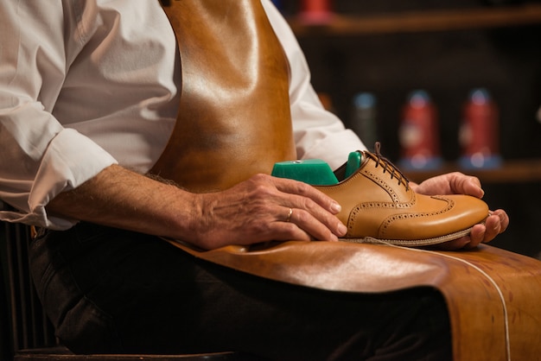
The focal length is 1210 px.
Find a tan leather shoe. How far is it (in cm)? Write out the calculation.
Position in the image: (399, 208)
Endpoints: (315, 186), (480, 222)
Span in the image = √((480 - 315)² + (222 - 186)²) = 169 px
True span ≈ 22.0 cm
Depth = focal length · true span / span in the image = 1210 · 22.0 / 169 = 157.5 cm
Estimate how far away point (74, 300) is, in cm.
159.5
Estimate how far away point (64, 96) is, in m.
1.686
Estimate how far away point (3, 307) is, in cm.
167.5
